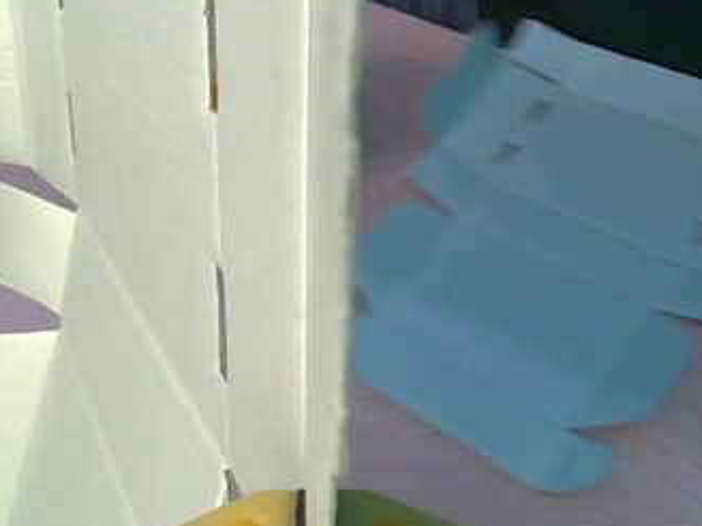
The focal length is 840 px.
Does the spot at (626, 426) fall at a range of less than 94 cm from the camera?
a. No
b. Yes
b
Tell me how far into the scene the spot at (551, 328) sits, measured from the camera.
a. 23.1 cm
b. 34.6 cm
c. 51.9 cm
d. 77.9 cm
c
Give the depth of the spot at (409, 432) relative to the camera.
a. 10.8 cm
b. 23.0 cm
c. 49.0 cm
c
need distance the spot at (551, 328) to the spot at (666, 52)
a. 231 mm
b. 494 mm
a
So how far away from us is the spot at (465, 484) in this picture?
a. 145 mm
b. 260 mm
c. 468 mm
c
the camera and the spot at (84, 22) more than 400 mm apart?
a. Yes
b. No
b
